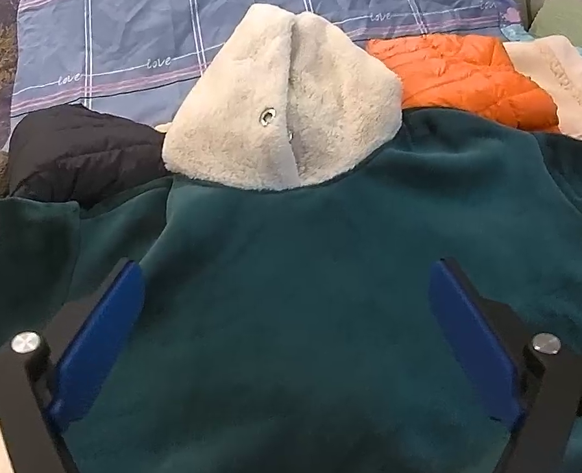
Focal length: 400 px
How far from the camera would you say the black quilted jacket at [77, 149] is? The depth is 38.3 cm.
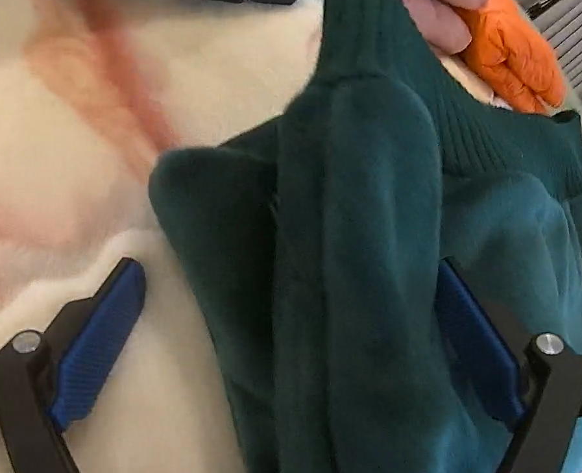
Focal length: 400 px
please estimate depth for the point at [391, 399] It's 8.2 cm away.
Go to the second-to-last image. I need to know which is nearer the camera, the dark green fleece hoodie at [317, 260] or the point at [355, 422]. The point at [355, 422], it seems.
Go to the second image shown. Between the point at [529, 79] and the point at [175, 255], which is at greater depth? The point at [529, 79] is farther.
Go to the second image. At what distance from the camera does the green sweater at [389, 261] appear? I'd estimate 8.8 cm.
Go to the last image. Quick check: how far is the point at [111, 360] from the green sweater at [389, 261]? Straight line: 7.0 cm.
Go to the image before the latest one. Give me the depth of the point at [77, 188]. Maybe 36.9 cm.
